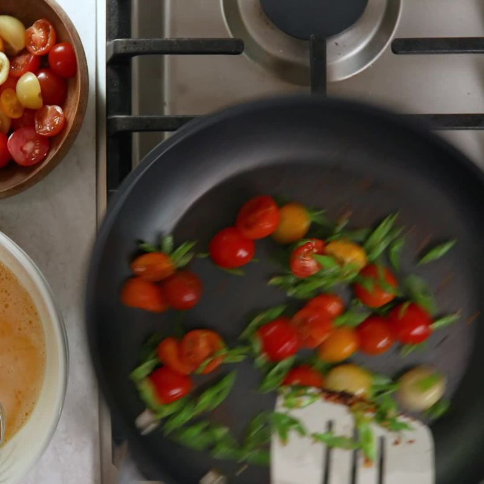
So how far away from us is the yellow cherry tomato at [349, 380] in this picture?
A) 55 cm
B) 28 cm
A) 55 cm
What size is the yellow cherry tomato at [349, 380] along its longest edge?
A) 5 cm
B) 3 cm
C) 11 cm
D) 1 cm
B) 3 cm
